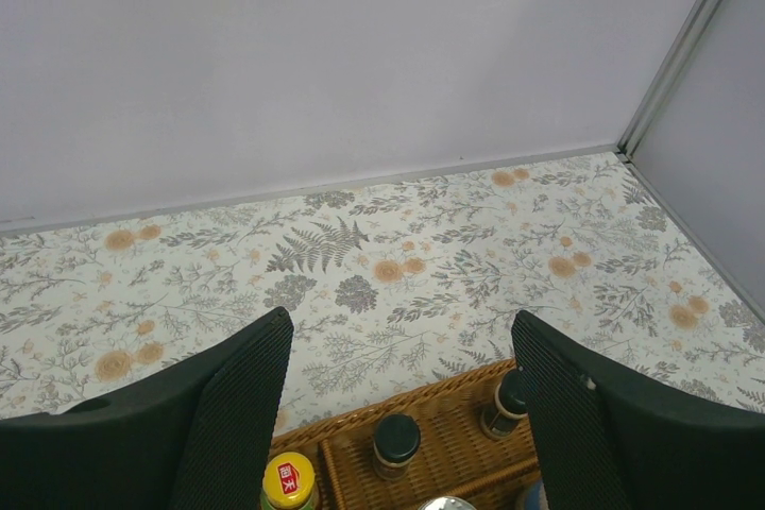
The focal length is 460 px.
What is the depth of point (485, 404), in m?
0.534
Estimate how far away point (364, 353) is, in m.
0.574
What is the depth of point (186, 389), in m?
0.081
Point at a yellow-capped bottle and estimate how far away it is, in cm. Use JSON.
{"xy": [284, 478], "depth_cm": 29.6}
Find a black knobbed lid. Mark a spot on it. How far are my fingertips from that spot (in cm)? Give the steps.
Where the fingertips would meet: at (403, 317), depth ≈ 14.9 cm
Black knobbed lid: at (396, 435), depth ≈ 40.3 cm
Ahead = object depth - fingertip depth = 40.3 - 14.9 = 25.4 cm
Right of the fingertips ≈ -1.0 cm
Down from the fingertips ≈ 13.6 cm
Straight-line distance = sqrt(ahead^2 + right^2 + down^2) = sqrt(25.4^2 + (-1.0)^2 + 13.6^2) = 28.8 cm
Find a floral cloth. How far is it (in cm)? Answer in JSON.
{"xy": [403, 266], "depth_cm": 66.7}
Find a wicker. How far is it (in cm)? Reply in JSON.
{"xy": [456, 466], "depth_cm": 49.1}
